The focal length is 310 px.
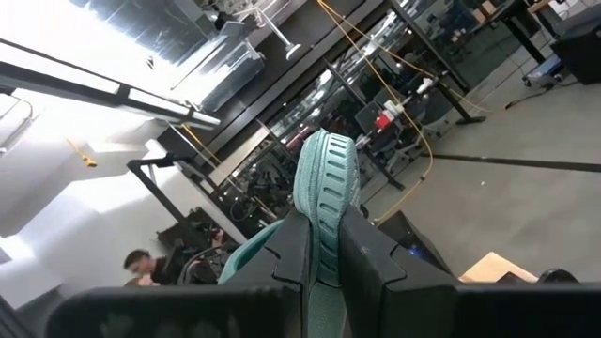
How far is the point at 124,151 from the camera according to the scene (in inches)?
155.57

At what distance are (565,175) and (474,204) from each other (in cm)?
65.4

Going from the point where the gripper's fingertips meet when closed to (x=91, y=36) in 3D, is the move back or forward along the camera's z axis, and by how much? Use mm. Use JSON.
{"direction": "forward", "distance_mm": 1748}

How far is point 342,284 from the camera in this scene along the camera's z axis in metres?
0.10

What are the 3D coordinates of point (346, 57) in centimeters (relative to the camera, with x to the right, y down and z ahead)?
(76.1, -170.5, 478.5)

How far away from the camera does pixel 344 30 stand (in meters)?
4.71

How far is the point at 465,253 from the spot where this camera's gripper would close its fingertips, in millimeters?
2392

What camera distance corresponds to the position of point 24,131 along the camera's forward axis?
2731mm

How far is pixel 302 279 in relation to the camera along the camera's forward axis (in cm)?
6.2

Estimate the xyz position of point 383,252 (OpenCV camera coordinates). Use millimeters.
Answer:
(20, 20, 72)

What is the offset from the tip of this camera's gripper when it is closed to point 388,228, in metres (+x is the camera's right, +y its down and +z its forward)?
(0.603, 0.404, 1.976)

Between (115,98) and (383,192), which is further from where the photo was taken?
(383,192)

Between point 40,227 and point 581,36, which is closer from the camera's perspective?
point 581,36

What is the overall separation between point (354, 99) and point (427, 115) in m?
1.13

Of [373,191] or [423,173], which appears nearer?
[423,173]

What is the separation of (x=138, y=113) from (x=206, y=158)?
2602 mm

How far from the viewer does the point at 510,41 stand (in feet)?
14.74

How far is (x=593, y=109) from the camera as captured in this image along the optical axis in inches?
92.94

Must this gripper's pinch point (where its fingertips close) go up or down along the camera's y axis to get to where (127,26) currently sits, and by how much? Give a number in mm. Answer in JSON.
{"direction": "up", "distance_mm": 933}

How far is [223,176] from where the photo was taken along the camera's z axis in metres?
5.00

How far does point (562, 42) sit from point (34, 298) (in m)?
5.81

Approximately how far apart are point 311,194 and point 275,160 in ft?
16.09

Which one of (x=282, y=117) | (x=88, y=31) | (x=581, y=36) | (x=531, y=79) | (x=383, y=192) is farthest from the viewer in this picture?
(x=282, y=117)

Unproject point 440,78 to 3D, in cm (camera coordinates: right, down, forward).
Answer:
(198.6, -123.0, 424.2)

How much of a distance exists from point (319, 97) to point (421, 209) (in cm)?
250.7

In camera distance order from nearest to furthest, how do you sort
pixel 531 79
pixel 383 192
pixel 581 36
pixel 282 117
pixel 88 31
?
pixel 88 31, pixel 581 36, pixel 531 79, pixel 383 192, pixel 282 117

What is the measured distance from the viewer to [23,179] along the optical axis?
329.1 centimetres
